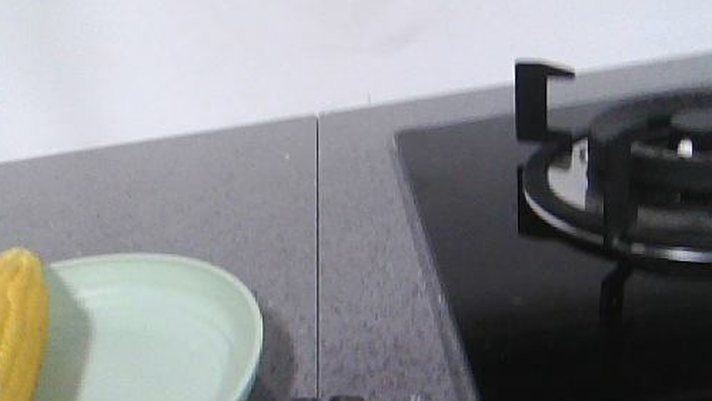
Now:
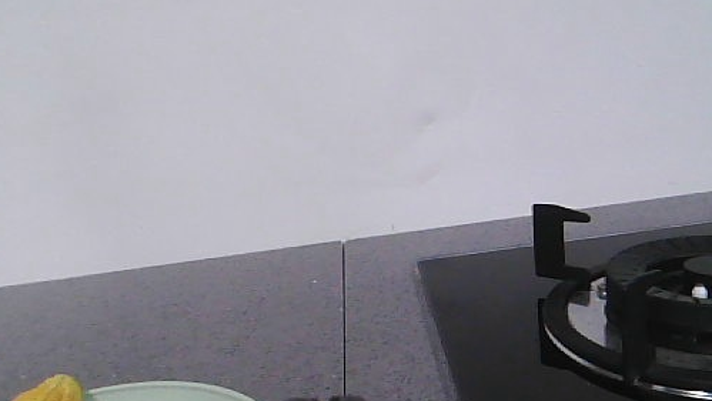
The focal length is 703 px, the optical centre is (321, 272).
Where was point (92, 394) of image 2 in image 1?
[54, 268]
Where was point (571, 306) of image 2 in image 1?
[552, 169]
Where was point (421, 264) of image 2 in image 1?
[398, 135]
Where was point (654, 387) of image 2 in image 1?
[634, 247]
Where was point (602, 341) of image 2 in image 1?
[583, 205]
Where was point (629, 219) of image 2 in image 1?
[615, 83]
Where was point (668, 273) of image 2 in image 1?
[653, 131]
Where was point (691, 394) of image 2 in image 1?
[670, 254]
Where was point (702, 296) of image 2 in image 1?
[687, 153]
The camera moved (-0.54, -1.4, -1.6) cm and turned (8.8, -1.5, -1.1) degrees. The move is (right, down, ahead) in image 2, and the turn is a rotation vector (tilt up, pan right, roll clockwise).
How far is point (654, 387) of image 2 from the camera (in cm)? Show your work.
Match in image 1: (634, 247)
Lens distortion: small
With the camera's turn undone = (634, 247) rotated by (-8.8, 1.5, 1.1) degrees = (658, 362)
Shift in y = 362 − 387 = -25 px
Pixels from centre = 362 − 272 = 90 px
Depth = (focal length × move down − pixels from centre × move ahead) ÷ shift = (703 × (-1.4) − 90 × (-1.6)) ÷ (-25) = (-984.2 − (-144)) ÷ (-25) = -840.2 ÷ (-25) = 33.6 cm
